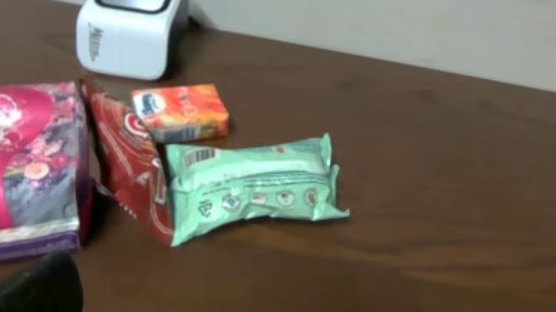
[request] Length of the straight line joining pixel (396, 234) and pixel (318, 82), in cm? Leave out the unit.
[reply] 23.0
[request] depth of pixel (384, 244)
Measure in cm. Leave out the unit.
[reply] 33.7
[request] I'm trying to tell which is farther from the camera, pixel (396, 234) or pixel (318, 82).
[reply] pixel (318, 82)
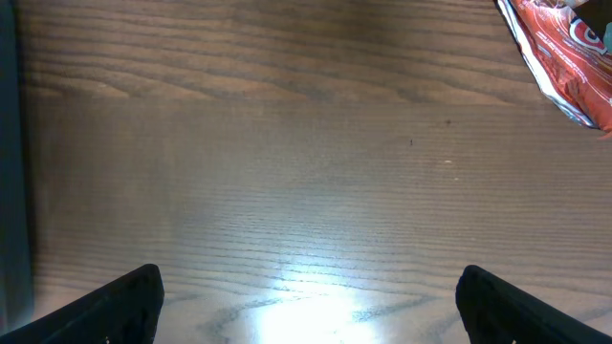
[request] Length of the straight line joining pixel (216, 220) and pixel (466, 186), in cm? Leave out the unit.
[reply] 23.0
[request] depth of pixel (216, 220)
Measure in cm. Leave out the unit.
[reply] 28.4
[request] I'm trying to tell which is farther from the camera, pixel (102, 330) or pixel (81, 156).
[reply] pixel (81, 156)
